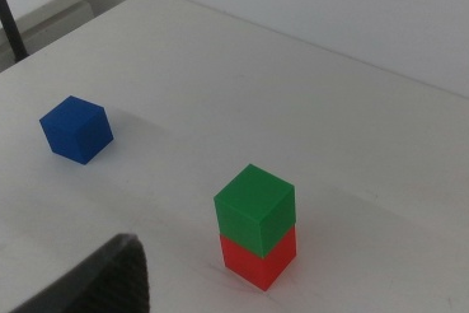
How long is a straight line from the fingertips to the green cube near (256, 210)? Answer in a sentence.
The distance separating the green cube near (256, 210) from the fingertips is 360 mm.
